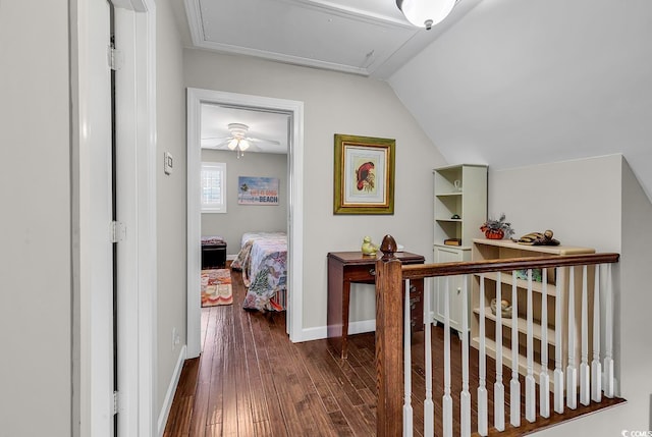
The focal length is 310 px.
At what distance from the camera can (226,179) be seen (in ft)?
22.0

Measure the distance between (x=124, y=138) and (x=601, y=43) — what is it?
2453mm

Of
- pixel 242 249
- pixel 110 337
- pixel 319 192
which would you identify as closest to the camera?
pixel 110 337

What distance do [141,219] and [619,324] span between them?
9.56 ft

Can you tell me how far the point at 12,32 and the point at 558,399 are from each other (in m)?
2.61

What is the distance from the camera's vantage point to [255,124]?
15.6 feet

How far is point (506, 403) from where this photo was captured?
1.97 metres

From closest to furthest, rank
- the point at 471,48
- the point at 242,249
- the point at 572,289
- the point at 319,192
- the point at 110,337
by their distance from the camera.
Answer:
the point at 110,337
the point at 572,289
the point at 471,48
the point at 319,192
the point at 242,249

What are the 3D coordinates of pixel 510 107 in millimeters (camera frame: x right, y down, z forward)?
(1410, -846, 2361)

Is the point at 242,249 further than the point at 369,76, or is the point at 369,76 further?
the point at 242,249

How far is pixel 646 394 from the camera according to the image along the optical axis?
2.06 m

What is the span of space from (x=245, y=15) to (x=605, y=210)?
2.79m

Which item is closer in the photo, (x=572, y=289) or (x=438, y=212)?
(x=572, y=289)

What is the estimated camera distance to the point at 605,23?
5.26 feet

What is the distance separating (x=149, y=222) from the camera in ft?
4.58

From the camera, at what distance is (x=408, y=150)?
3193 mm

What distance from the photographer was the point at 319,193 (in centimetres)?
287

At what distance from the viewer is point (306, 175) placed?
2812 millimetres

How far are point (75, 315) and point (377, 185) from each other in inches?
105

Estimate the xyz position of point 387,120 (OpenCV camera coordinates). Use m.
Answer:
(0.62, -0.98, 3.11)

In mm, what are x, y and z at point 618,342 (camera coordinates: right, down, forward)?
(1930, 819, 2041)

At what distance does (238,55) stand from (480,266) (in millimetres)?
2438

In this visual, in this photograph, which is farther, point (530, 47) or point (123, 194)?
point (530, 47)
